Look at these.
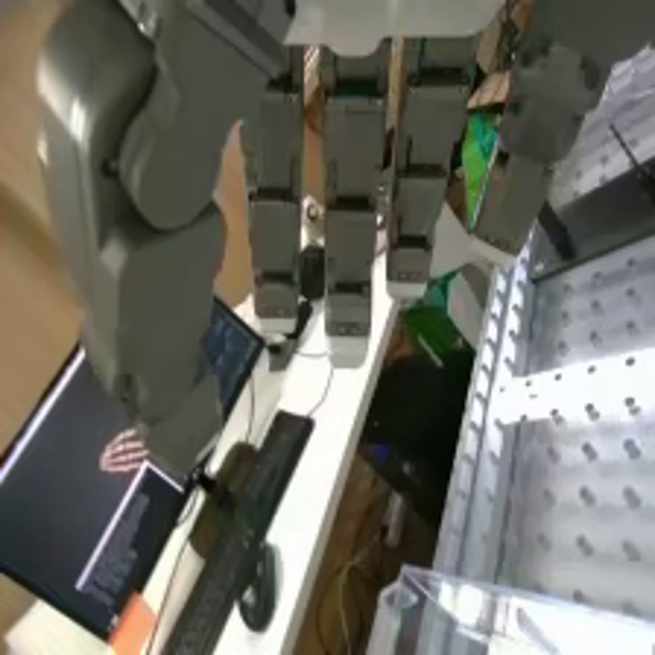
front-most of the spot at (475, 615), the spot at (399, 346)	The spot at (475, 615)
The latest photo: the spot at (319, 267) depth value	42.4in
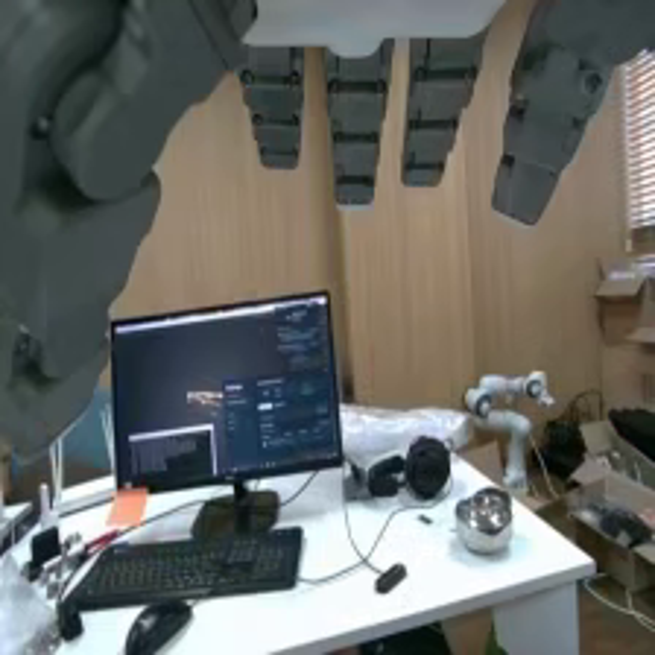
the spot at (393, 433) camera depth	42.8in
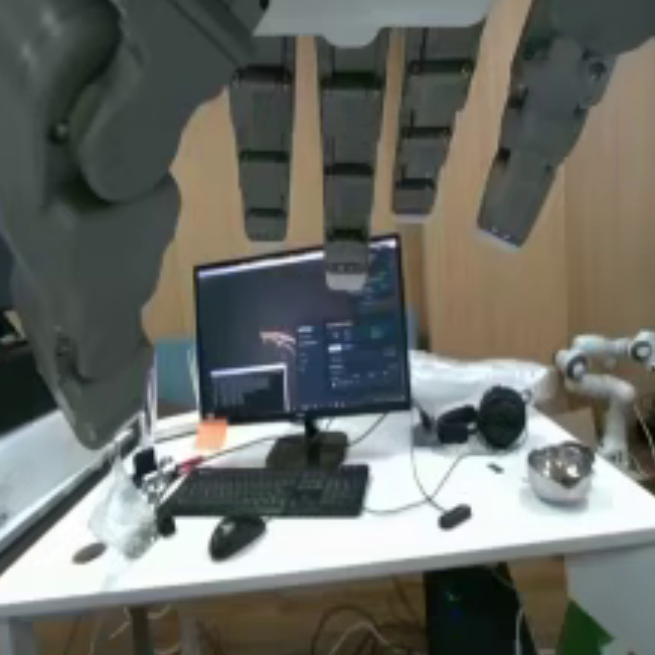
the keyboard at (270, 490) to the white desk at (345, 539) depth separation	6.2in
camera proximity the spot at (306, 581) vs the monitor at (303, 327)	The spot at (306, 581)
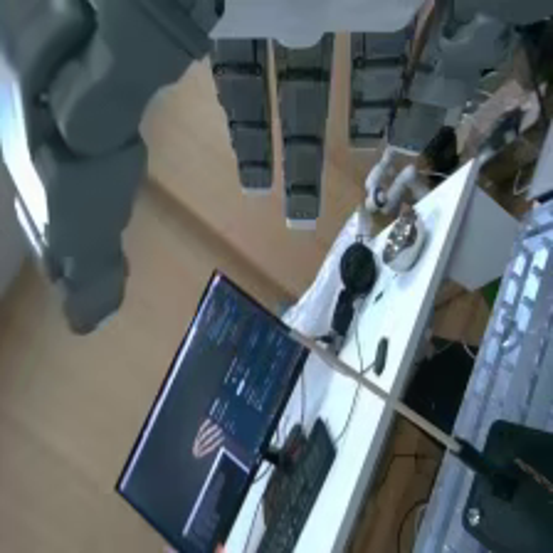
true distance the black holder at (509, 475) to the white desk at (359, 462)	15.5in
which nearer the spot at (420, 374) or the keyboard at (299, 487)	The keyboard at (299, 487)
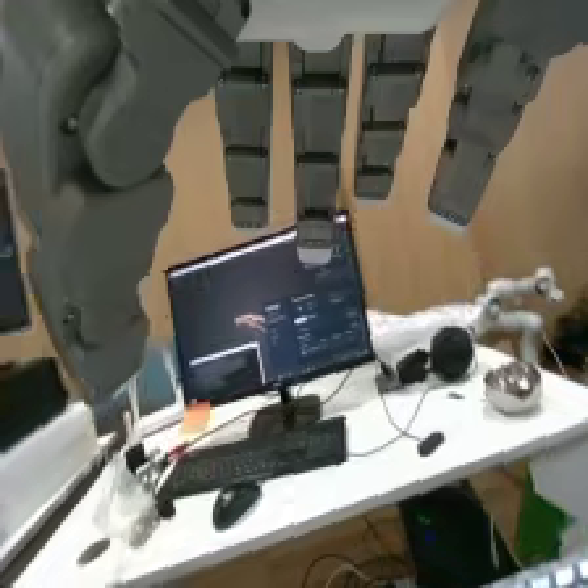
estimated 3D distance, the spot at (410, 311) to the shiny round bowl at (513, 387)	77.1in
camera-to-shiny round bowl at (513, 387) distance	29.7in
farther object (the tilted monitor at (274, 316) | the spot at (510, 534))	The spot at (510, 534)
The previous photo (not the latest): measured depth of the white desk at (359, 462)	23.7in
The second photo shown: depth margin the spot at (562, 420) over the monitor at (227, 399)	81.2in
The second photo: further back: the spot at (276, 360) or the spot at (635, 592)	The spot at (635, 592)
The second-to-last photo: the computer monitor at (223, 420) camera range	37.3in
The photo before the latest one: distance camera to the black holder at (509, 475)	9.3in
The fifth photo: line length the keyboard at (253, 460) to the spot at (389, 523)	46.2in
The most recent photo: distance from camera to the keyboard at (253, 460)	33.4in
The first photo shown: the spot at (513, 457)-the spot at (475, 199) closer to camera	The spot at (513, 457)
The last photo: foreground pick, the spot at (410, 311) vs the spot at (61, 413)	The spot at (61, 413)
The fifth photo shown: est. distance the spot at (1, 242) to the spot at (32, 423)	15.1in
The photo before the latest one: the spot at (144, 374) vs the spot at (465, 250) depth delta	76.9in
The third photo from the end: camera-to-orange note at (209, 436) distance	42.2in
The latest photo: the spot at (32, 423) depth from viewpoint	39.4in
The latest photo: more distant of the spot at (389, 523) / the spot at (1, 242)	The spot at (389, 523)
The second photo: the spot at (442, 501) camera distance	38.1in
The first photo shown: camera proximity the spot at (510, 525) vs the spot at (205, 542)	The spot at (510, 525)
